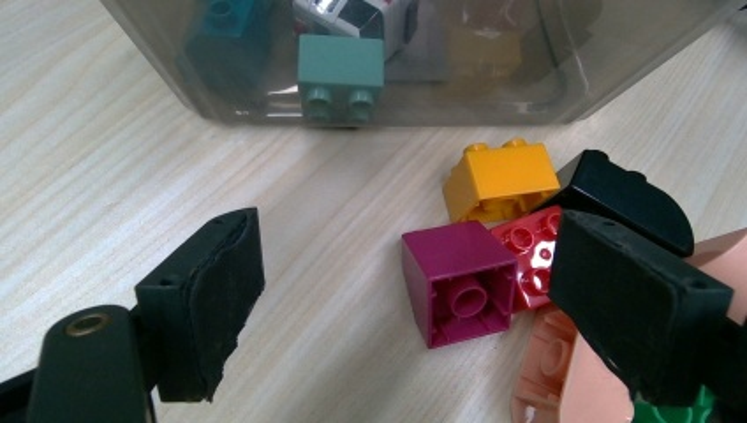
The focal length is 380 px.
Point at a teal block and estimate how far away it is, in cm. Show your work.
Position in the image: (340, 60)
Edges: (299, 76), (383, 83)
Size in the image = sqrt((383 - 299)^2 + (83 - 76)^2) = 84 px
True size: about 3.0 cm
Depth = focal length * true size / size in the image = 380 * 3.0 / 84 = 13.6 cm
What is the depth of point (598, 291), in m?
0.079
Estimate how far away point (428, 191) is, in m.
0.167
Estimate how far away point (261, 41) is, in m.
0.116
